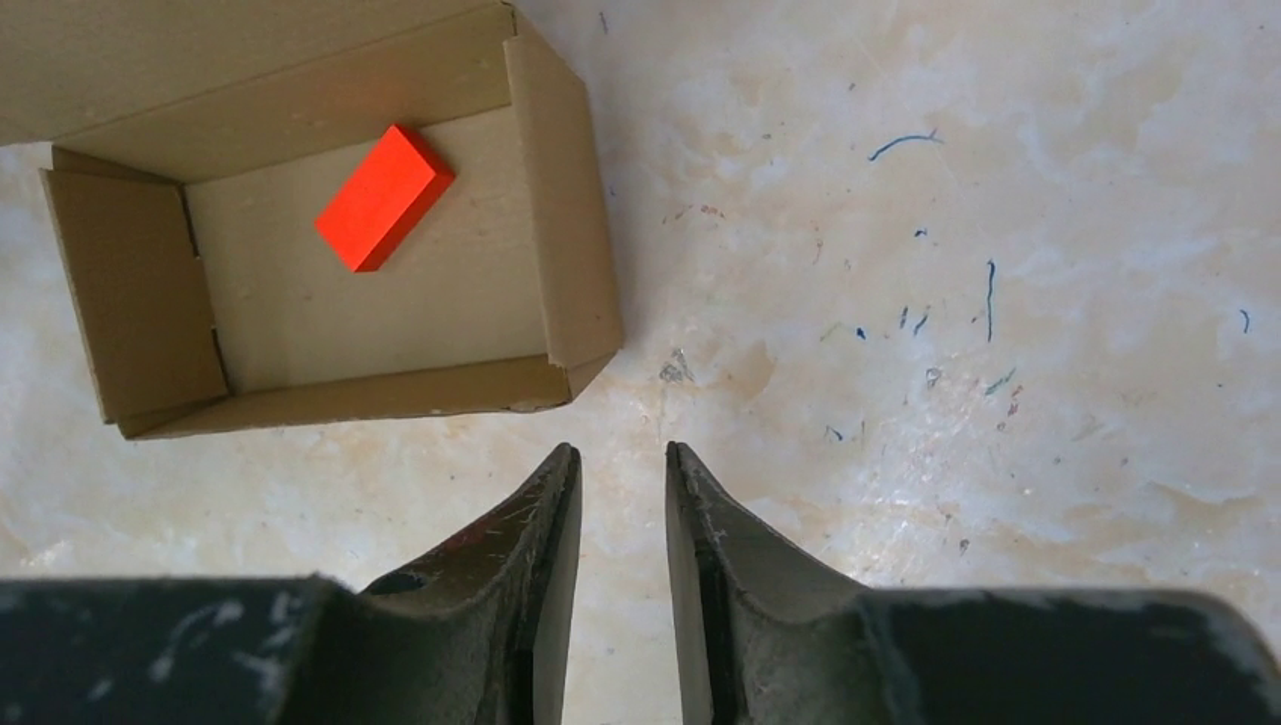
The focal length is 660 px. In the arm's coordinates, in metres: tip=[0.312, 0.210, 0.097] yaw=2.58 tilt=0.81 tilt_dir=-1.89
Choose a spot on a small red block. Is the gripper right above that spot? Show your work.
Small red block: pixel (402, 177)
Spot straight below the gripper: (686, 406)
Gap right in the image ≈ -0.098 m
Gap up in the image ≈ 0.078 m
Image right, in the arm's axes = (cos(yaw), sin(yaw)) = (cos(2.58), sin(2.58)) = (-0.846, 0.533)
Image up, in the arm's axes = (-sin(yaw), cos(yaw)) = (-0.533, -0.846)
Move = gap right × image right + gap up × image up = -0.098 × (-0.846, 0.533) + 0.078 × (-0.533, -0.846) = (0.041, -0.118) m
New position = tip + move = (0.312, 0.210) + (0.041, -0.118) = (0.353, 0.092) m
Distance to move = √(0.041² + (-0.118)²) = 0.125 m
Lined up (within 0.02 m)? 0.125 ≥ 0.02, so no
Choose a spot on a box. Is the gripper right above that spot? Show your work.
Box: pixel (210, 106)
Spot straight below the gripper: (686, 406)
Gap right in the image ≈ -0.148 m
Gap up in the image ≈ 0.098 m
Image right, in the arm's axes = (cos(yaw), sin(yaw)) = (cos(2.58), sin(2.58)) = (-0.846, 0.533)
Image up, in the arm's axes = (-sin(yaw), cos(yaw)) = (-0.533, -0.846)
Move = gap right × image right + gap up × image up = -0.148 × (-0.846, 0.533) + 0.098 × (-0.533, -0.846) = (0.073, -0.162) m
New position = tip + move = (0.312, 0.210) + (0.073, -0.162) = (0.385, 0.048) m
Distance to move = √(0.073² + (-0.162)²) = 0.178 m
Lined up (within 0.02 m)? 0.178 ≥ 0.02, so no
